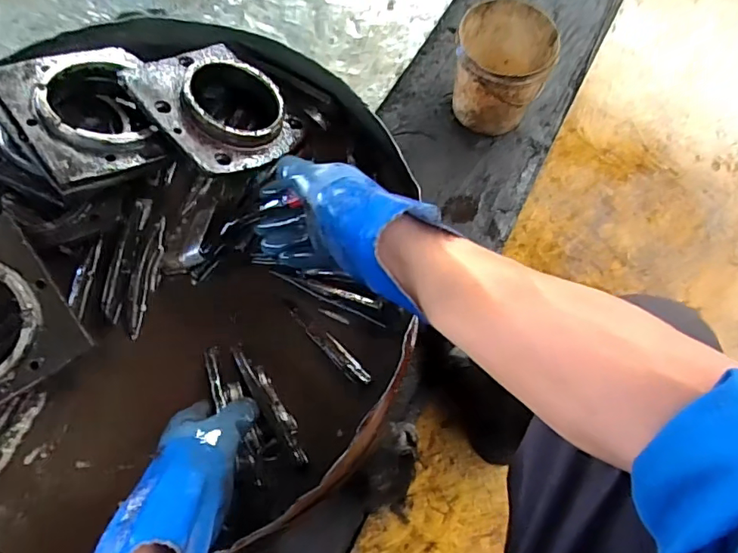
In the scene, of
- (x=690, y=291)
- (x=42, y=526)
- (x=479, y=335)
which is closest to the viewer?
(x=479, y=335)

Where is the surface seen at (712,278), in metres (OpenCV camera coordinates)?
(0.672, 0.004, 0.996)

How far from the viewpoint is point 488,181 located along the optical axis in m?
0.99

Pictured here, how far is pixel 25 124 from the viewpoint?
19.39 inches

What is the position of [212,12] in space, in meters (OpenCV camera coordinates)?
(-0.321, -0.545, 1.082)

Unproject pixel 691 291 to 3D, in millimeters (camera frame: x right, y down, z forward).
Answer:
(608, 29, 961)

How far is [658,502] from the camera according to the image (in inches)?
10.70

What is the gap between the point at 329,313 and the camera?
54.5cm

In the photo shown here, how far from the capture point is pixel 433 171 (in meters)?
0.99

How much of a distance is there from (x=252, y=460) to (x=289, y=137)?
0.34 meters

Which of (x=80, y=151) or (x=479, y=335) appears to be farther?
(x=80, y=151)

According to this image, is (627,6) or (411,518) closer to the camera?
(411,518)

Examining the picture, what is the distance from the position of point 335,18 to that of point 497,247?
1.883 ft

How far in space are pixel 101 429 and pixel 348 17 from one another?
2.947 ft

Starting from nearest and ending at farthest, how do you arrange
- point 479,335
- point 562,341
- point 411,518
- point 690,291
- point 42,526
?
point 562,341 < point 479,335 < point 42,526 < point 411,518 < point 690,291

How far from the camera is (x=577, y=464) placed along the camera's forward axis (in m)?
0.38

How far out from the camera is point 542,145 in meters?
1.02

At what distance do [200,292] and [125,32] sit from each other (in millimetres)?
318

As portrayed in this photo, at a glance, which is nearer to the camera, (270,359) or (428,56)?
(270,359)

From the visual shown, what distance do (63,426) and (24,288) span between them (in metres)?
0.14

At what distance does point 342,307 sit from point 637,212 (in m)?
0.74

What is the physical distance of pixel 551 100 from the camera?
1.03m

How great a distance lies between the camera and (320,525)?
0.82 m
